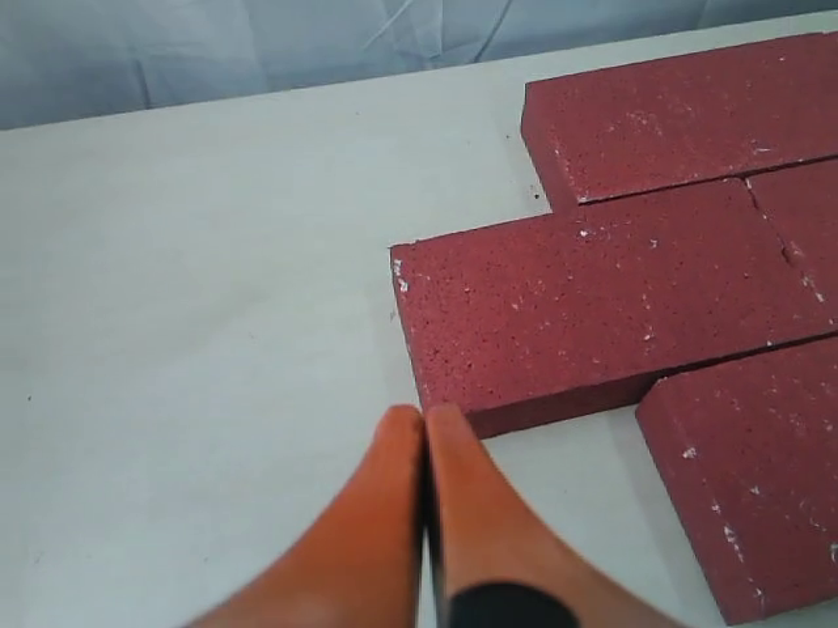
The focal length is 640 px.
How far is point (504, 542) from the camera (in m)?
0.073
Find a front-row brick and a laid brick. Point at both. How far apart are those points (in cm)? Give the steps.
Front-row brick: at (740, 432), depth ≈ 33.8 cm
Laid brick: at (542, 319), depth ≈ 37.9 cm
Difference in the image plane ≈ 11.0 cm
Depth difference = 37.9 − 33.8 = 4.1 cm
Total distance = √(difference in the image plane² + depth difference²) = √(11.0² + 4.1²) = 11.7 cm
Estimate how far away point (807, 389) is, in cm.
35.1
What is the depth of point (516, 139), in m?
0.524
